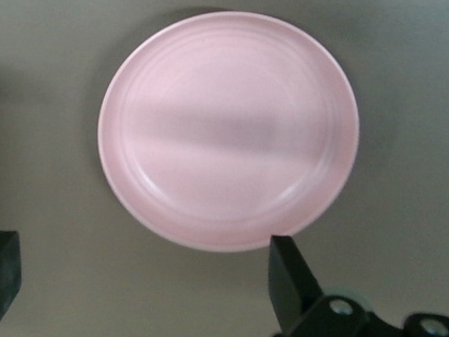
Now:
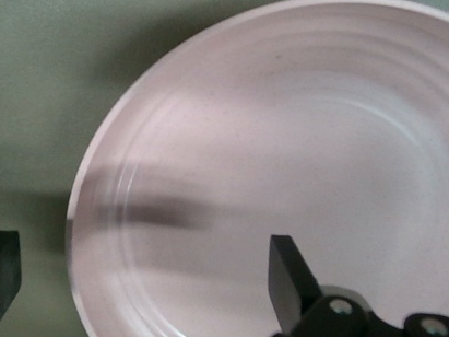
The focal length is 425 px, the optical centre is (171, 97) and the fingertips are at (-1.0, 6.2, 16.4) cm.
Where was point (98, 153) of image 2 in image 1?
[114, 89]
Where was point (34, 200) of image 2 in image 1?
[78, 115]
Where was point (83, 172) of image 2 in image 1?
[106, 101]
